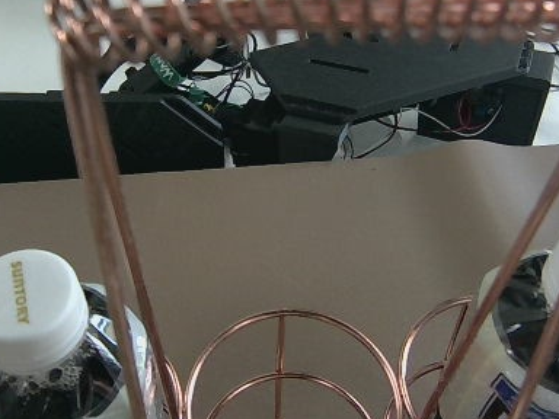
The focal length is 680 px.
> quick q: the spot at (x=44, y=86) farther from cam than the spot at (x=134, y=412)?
Yes.
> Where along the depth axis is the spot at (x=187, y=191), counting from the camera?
506 millimetres.
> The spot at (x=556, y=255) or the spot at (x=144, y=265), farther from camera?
The spot at (x=144, y=265).
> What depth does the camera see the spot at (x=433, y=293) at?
448 millimetres.
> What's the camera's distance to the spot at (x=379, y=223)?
487 millimetres.
